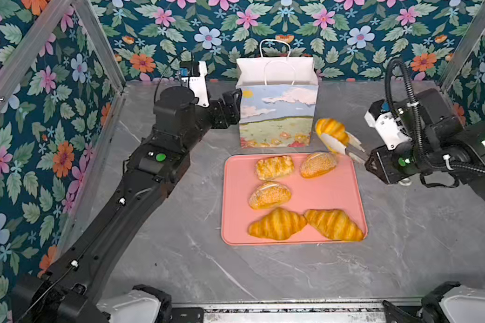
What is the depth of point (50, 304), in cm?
45.2
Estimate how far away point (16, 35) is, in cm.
77.8
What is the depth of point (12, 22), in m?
0.77
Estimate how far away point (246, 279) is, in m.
0.83
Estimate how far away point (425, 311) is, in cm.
66.8
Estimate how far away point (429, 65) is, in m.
1.21
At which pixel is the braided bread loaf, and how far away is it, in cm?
(268, 168), 96.3 cm
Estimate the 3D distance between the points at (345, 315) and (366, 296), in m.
0.07
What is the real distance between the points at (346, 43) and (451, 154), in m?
0.75
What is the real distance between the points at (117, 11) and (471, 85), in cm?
116.2
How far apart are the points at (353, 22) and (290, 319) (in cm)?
84.7
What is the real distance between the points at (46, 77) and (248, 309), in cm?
77.1
